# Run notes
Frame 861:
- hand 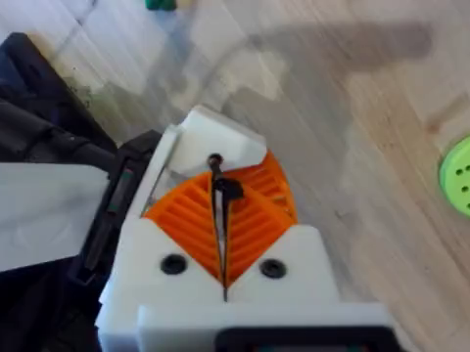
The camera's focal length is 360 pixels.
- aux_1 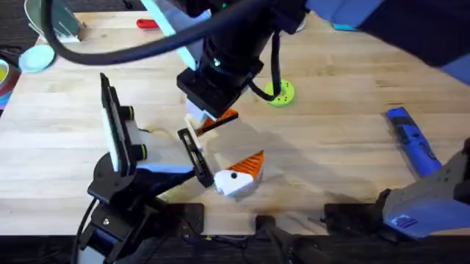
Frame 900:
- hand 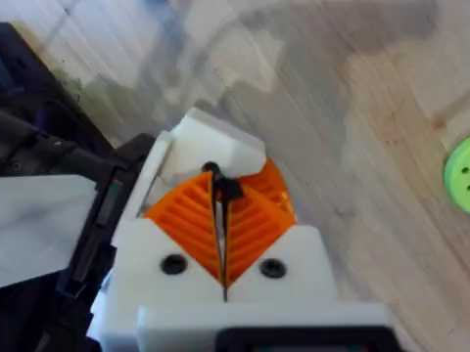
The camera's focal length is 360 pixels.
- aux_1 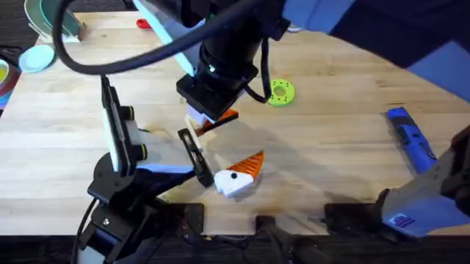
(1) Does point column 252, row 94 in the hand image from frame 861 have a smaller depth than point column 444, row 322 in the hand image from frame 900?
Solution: Yes
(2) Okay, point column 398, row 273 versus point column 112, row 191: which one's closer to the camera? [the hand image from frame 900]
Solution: Point column 112, row 191
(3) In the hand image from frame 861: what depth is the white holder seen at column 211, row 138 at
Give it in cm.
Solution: Roughly 20.7 centimetres
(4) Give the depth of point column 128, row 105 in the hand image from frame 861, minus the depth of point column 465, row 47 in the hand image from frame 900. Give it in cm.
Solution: 7.5 centimetres
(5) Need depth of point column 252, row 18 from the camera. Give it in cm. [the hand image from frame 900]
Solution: Roughly 33.5 centimetres
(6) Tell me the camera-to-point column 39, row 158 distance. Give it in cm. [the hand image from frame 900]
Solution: Roughly 20.7 centimetres
